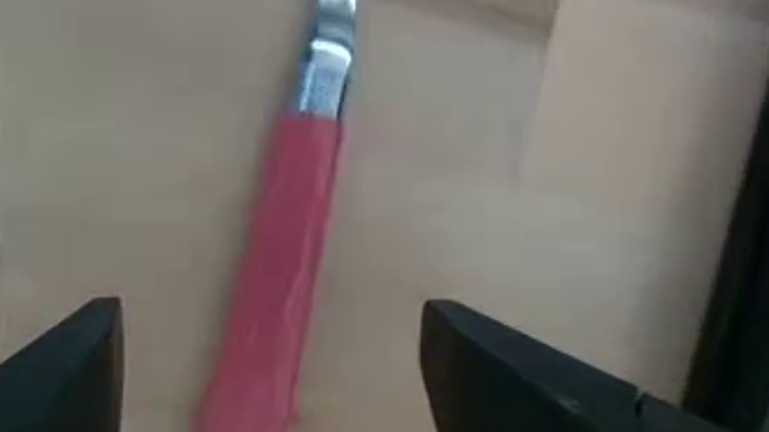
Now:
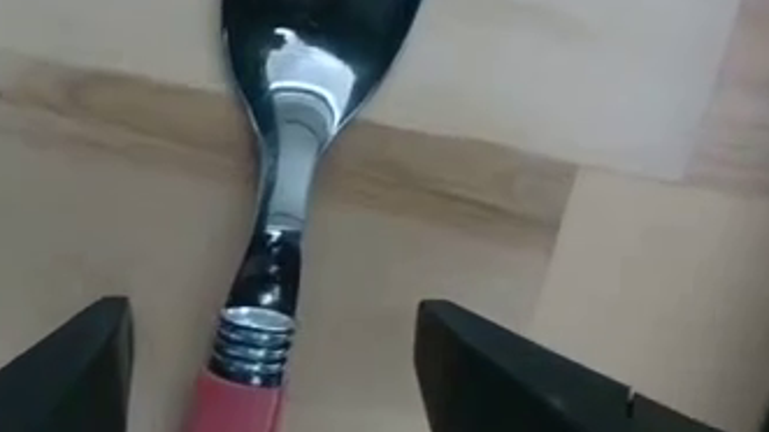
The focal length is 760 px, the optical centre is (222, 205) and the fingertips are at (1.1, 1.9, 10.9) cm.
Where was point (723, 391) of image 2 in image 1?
[685, 221]
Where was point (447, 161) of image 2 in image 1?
out of view
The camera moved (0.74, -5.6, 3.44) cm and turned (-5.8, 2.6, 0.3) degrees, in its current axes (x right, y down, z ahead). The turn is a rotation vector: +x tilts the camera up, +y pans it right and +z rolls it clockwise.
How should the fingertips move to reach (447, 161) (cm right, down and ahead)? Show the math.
Match in image 1: out of view, so can't triangulate
Depth ≈ 11.4 cm
Right of the camera = (x - centre x) × depth / focal length = (447 - 222) × 11.4 / 760 = 3.4 cm
Down from the camera = (y - centre y) × depth / focal length = (161 - 205) × 11.4 / 760 = -0.7 cm
Offset = (right, down, depth) - fingertips = (3.4, -0.7, 11.4) - (1.1, 1.9, 10.9) = (2.3, -2.6, 0.5) cm
Between the fingers? no
